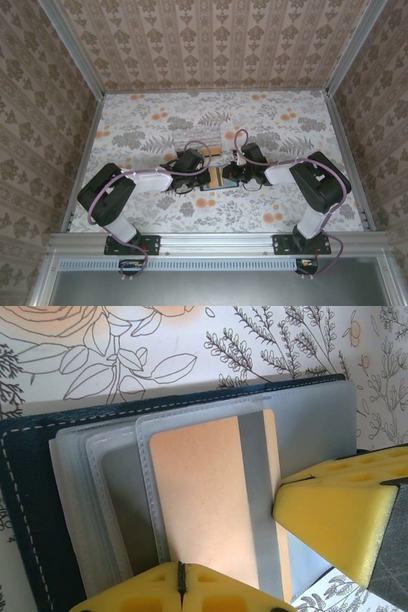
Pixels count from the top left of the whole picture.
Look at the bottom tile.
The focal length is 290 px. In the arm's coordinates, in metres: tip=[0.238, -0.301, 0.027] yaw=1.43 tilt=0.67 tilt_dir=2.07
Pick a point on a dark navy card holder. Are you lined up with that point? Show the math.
Dark navy card holder: pixel (20, 496)
Spot straight below the gripper: (161, 565)
Gap right in the image ≈ -0.046 m
Gap up in the image ≈ 0.030 m
Image right, in the arm's axes = (cos(yaw), sin(yaw)) = (cos(1.43), sin(1.43)) = (0.140, 0.990)
Image up, in the arm's axes = (-sin(yaw), cos(yaw)) = (-0.990, 0.140)
Move = gap right · image right + gap up · image up = -0.046 · (0.140, 0.990) + 0.030 · (-0.990, 0.140) = (-0.036, -0.041) m
Goal = tip + move = (0.238, -0.301) + (-0.036, -0.041) = (0.202, -0.342) m
Distance to move = √((-0.036)² + (-0.041)²) = 0.055 m
Lined up (within 0.02 m)? 0.055 ≥ 0.02, so no
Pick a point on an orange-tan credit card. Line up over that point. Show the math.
Orange-tan credit card: pixel (210, 496)
Spot straight below the gripper: (161, 565)
Gap right in the image ≈ 0.012 m
Gap up in the image ≈ 0.026 m
Image right, in the arm's axes = (cos(yaw), sin(yaw)) = (cos(1.43), sin(1.43)) = (0.140, 0.990)
Image up, in the arm's axes = (-sin(yaw), cos(yaw)) = (-0.990, 0.140)
Move = gap right · image right + gap up · image up = 0.012 · (0.140, 0.990) + 0.026 · (-0.990, 0.140) = (-0.024, 0.016) m
Goal = tip + move = (0.238, -0.301) + (-0.024, 0.016) = (0.214, -0.285) m
Distance to move = √((-0.024)² + 0.016²) = 0.029 m
Lined up already (within 0.02 m)? 0.029 ≥ 0.02, so no
